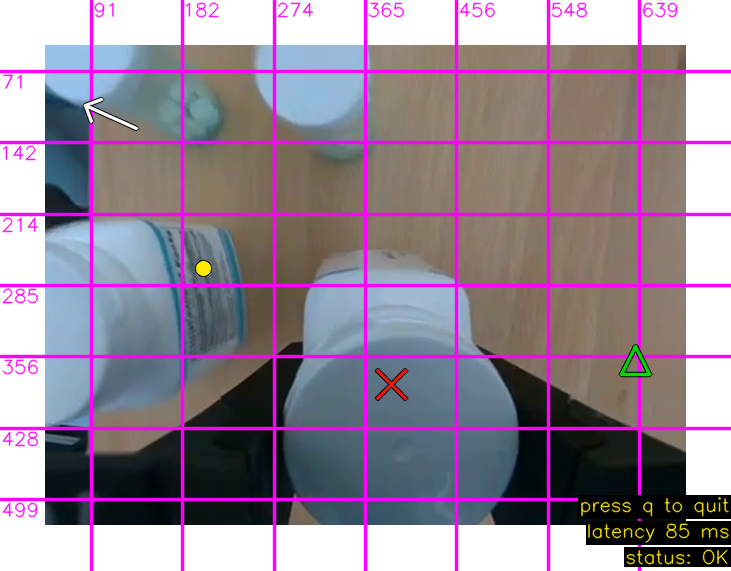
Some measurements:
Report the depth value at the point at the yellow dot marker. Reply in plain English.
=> Close to 12.8 cm.
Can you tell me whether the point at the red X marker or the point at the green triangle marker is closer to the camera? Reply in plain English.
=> The closer one is the point at the red X marker.
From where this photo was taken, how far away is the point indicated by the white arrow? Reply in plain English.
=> It's about 10.2 cm away.
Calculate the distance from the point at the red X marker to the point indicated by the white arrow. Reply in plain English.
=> It comes to 10.0 cm.
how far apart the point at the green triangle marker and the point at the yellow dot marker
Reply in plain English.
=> About 19.3 cm apart.
